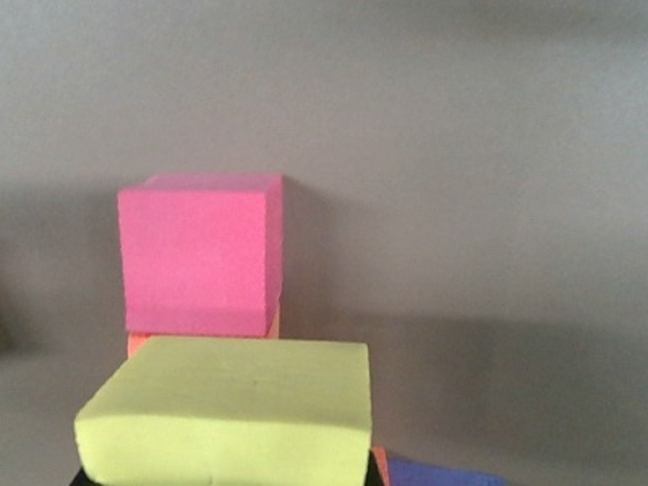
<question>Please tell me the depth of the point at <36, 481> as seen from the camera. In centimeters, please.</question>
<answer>33.9</answer>
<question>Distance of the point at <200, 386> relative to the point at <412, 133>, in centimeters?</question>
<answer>17.9</answer>
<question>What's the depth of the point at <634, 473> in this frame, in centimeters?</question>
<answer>32.6</answer>
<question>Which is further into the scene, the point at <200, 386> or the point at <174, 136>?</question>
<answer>point at <174, 136></answer>
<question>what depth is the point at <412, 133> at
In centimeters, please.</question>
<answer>29.1</answer>
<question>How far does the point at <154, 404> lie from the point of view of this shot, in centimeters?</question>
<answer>13.7</answer>
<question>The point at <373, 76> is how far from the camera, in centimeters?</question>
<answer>28.6</answer>
